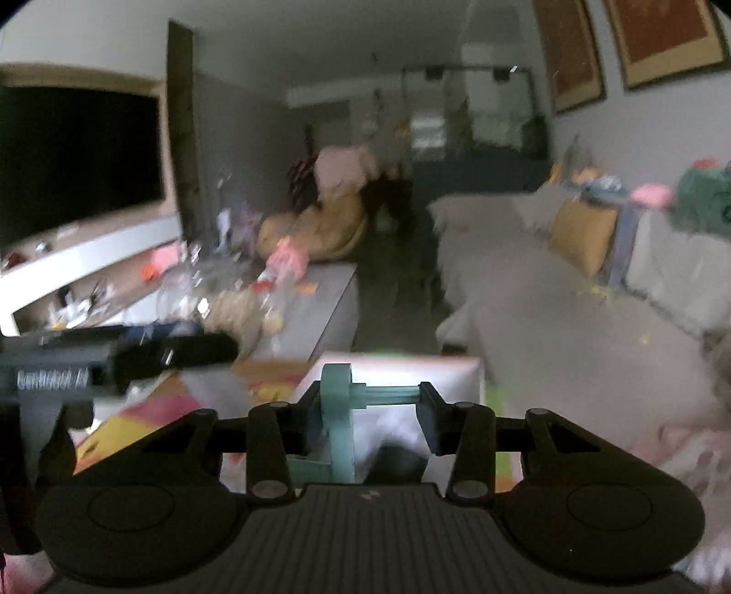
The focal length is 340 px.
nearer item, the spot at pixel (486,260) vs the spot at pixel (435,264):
the spot at pixel (486,260)
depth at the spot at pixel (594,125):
1.3m
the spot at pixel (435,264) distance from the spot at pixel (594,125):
1.3m
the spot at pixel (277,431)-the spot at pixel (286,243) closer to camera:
the spot at pixel (277,431)
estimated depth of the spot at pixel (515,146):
2.2m
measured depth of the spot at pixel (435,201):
2.1m
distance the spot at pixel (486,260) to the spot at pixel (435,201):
0.9m
